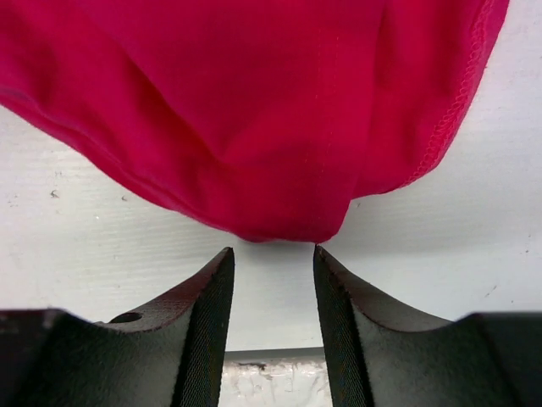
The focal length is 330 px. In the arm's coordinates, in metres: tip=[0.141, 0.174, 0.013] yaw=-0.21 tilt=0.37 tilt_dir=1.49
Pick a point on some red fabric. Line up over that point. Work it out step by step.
Red fabric: pixel (249, 114)
Spot straight below the gripper: (275, 238)
Gap right in the picture ~ -0.008 m
Gap up in the picture ~ 0.062 m
Picture right, in the arm's axes = (cos(yaw), sin(yaw)) = (cos(-0.21), sin(-0.21)) = (0.978, -0.208)
Picture up, in the arm's axes = (-sin(yaw), cos(yaw)) = (0.208, 0.978)
Move = gap right * picture right + gap up * picture up = -0.008 * (0.978, -0.208) + 0.062 * (0.208, 0.978) = (0.005, 0.062) m
Target = tip + move = (0.141, 0.174) + (0.005, 0.062) = (0.146, 0.236) m
Length of the move = sqrt(0.005**2 + 0.062**2) = 0.062 m
Lined up to begin with (within 0.02 m)? 0.062 >= 0.02, so no
